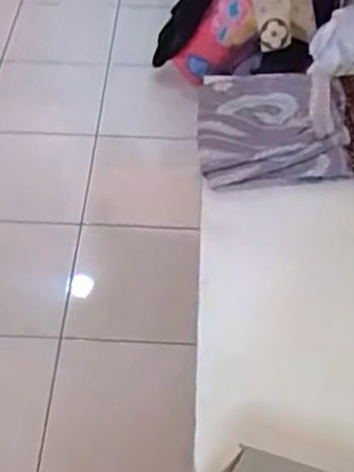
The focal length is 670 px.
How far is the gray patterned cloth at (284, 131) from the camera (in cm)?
116.9
